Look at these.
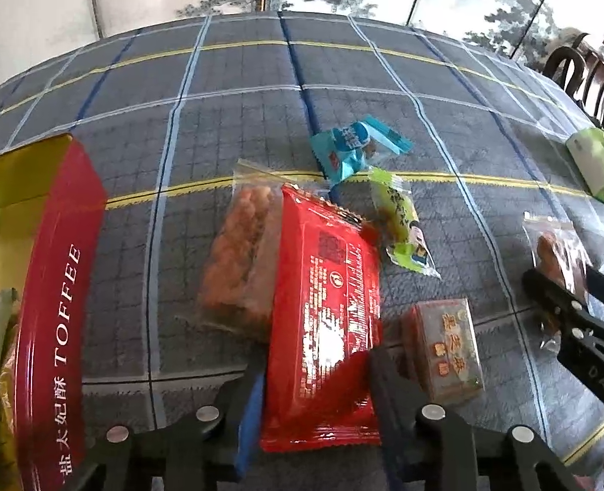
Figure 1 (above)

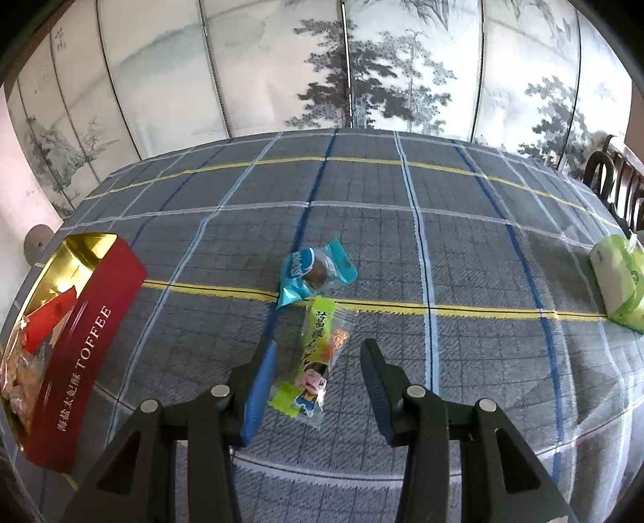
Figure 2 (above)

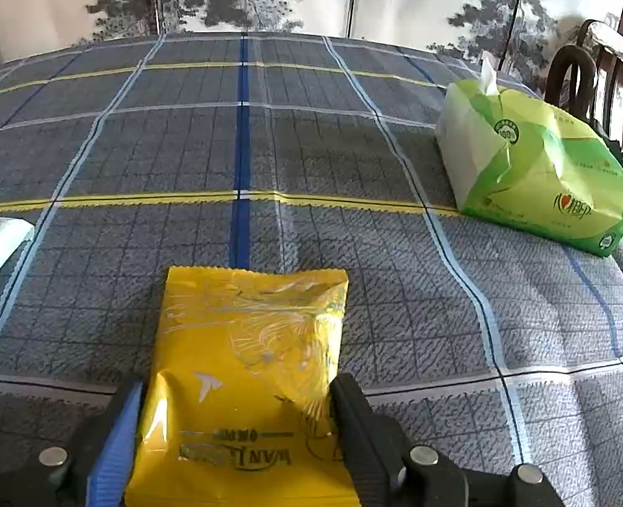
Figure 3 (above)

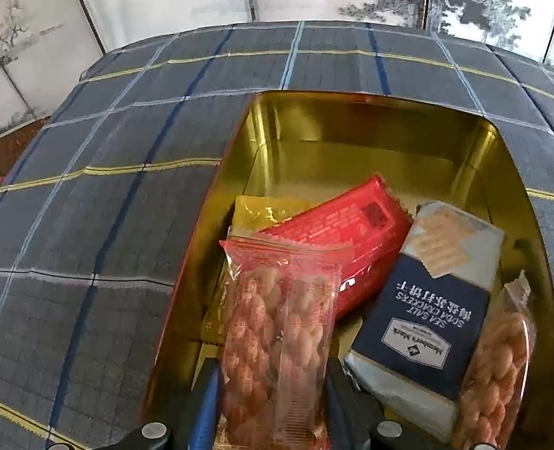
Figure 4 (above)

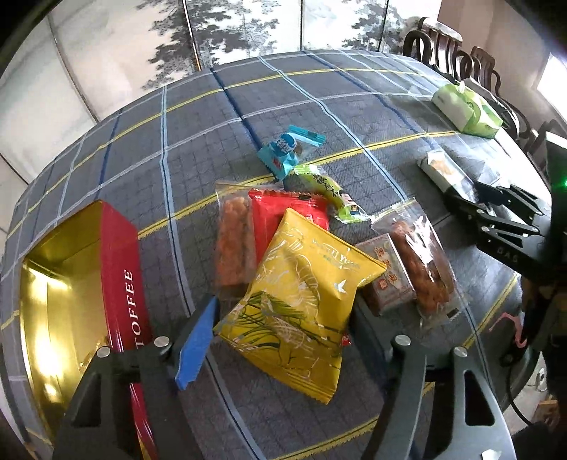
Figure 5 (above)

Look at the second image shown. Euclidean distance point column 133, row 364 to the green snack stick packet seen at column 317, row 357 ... 14.4cm.
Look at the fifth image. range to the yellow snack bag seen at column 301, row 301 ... 9.9cm.
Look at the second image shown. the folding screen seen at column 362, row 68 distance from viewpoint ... 57.0cm.
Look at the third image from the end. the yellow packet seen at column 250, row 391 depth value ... 10.2cm.
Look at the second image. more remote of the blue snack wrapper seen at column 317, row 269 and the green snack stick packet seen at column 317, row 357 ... The blue snack wrapper.
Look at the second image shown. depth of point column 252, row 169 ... 30.6cm.
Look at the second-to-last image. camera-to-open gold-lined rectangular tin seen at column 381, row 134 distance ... 23.4cm.
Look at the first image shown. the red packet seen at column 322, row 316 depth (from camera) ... 11.4cm.
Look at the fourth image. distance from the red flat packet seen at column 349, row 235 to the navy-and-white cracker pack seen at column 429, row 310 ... 5.4cm.
